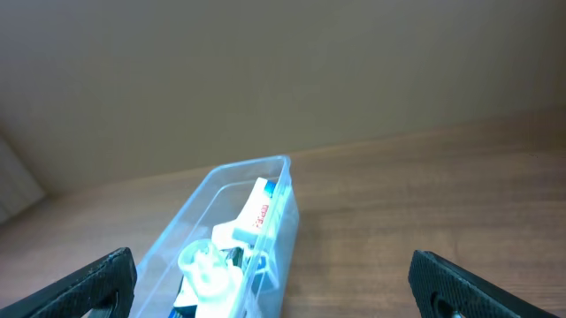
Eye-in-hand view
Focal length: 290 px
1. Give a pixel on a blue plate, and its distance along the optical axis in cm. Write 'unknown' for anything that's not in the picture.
unknown
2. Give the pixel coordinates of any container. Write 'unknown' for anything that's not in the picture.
(280, 209)
